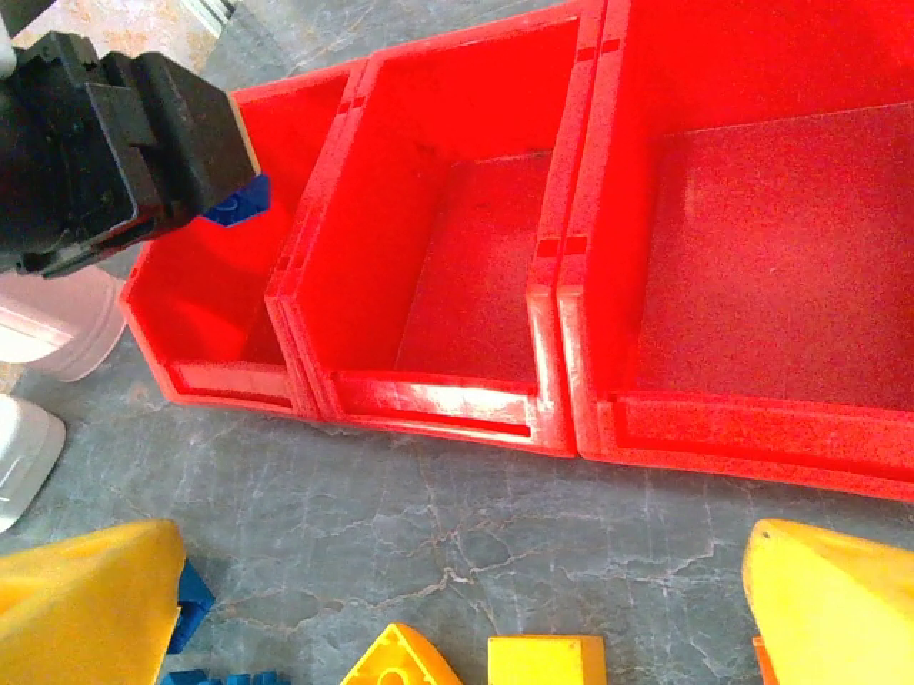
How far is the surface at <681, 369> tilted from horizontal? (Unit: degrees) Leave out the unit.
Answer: 1
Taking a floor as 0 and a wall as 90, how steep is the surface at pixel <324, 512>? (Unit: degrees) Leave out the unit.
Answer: 0
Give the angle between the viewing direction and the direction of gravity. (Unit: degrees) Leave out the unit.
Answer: 37
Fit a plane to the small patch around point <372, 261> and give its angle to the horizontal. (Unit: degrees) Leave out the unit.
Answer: 89
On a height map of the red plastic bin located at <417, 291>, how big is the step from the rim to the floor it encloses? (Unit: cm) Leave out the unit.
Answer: 8
